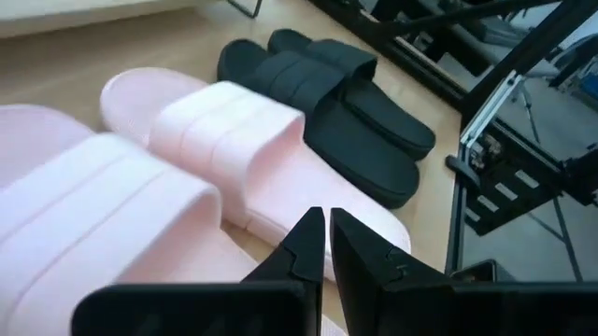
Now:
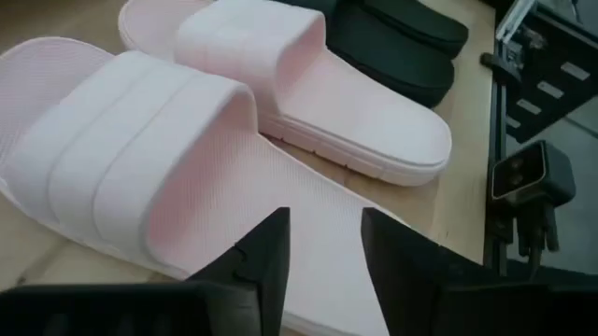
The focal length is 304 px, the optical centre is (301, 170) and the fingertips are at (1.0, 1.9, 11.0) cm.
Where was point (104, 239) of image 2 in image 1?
out of view
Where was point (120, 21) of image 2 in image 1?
[103, 95]
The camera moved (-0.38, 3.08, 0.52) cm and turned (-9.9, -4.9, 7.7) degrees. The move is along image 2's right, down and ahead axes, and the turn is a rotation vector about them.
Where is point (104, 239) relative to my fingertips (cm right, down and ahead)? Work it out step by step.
In image 1: out of view, so can't triangulate
Depth by eye ≈ 12.5 cm
Right of the camera = (x - centre x) * depth / focal length = (104 - 301) * 12.5 / 304 = -8.1 cm
Down from the camera = (y - centre y) * depth / focal length = (239 - 170) * 12.5 / 304 = 2.8 cm
From the fingertips = (right, down, depth) - fingertips = (-8.1, 2.8, 12.5) - (1.0, 1.9, 11.0) = (-9.1, 0.9, 1.5) cm
Is that point where the fingertips would close? no
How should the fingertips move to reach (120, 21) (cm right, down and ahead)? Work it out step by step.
In image 1: (103, 95)
Lens distortion: small
Corrected for the turn = (103, 95) rotated by (9.9, 4.9, -7.7) degrees = (118, 68)
Parallax in y = 68 - 21 = 47 px
Pixels from centre = 68 - 170 = -102 px
Depth = (focal length * move down - pixels from centre * move ahead) / parallax = (304 * 3.08 - (-102) * 0.52) / 47 = (936.32 - (-53.04)) / 47 = 989.36 / 47 = 21.1 cm
Right of the camera ≈ -12.8 cm
Down from the camera ≈ -10.6 cm
From the fingertips = (right, down, depth) - fingertips = (-12.8, -10.6, 21.1) - (1.0, 1.9, 11.0) = (-13.8, -12.5, 10.1) cm
Is that point where the fingertips would close? no
